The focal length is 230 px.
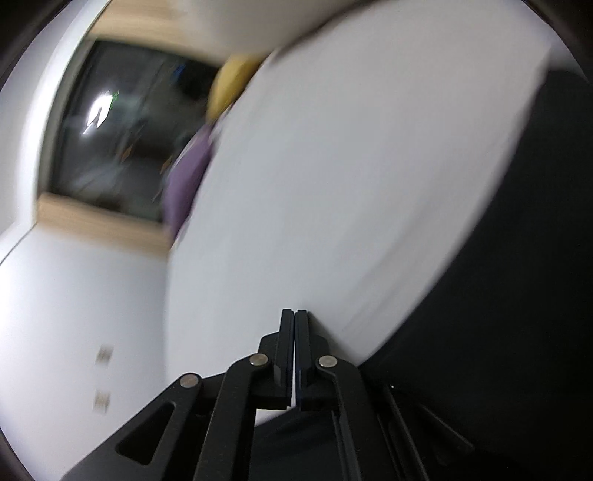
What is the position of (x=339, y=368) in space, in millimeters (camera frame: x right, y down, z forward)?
(14, 41, 75)

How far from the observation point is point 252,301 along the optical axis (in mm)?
179

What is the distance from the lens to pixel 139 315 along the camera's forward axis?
141.6cm

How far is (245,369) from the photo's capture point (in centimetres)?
7.5

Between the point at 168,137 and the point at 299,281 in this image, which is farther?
the point at 168,137

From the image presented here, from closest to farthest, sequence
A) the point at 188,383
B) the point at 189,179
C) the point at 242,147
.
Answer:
the point at 188,383 < the point at 242,147 < the point at 189,179

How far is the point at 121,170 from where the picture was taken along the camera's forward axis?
90.95 inches

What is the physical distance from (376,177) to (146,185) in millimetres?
3505

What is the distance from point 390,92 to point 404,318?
0.396 ft

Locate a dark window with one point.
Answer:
(122, 140)

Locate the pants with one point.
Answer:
(519, 296)

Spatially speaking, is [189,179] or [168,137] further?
[168,137]

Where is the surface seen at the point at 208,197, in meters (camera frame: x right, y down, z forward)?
(-0.218, -0.138, 0.498)

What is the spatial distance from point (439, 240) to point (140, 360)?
5.452 ft

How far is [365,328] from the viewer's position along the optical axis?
0.089m

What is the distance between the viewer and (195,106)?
2.374 meters

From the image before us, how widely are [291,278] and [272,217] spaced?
0.064 meters

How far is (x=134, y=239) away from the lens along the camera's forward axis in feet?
6.199

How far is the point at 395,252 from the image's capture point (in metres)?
0.086
